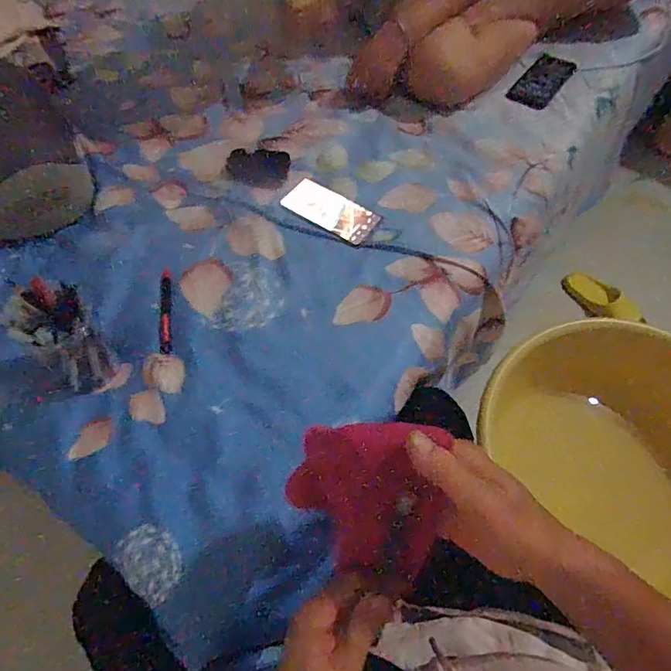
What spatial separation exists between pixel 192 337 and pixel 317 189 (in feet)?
1.10

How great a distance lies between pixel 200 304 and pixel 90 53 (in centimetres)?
73.9

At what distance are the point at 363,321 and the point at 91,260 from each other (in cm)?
42.2

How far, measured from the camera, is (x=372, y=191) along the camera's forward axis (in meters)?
0.81

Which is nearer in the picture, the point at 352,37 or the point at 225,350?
the point at 225,350

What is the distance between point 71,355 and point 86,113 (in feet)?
1.91

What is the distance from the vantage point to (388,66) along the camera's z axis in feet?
3.01

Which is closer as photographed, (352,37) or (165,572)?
(165,572)

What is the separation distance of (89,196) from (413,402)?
63.6cm

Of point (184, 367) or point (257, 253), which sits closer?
point (184, 367)

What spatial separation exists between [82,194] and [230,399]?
47.3cm

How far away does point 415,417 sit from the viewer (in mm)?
636

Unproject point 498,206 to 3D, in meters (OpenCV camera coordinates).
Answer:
(0.266, -0.211, 0.772)

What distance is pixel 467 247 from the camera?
2.433 feet

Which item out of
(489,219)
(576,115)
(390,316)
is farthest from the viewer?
(576,115)

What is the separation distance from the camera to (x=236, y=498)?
55.7 cm

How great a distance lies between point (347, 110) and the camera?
933mm

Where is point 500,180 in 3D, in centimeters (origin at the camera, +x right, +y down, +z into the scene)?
(27.9, -26.2, 80.1)

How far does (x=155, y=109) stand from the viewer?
3.098 feet

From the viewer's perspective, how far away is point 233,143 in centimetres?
89.1

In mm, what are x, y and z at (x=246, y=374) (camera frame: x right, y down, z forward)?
(-119, 52, 631)

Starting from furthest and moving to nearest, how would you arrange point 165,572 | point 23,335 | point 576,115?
point 576,115
point 23,335
point 165,572

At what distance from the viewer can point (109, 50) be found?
1.03 meters
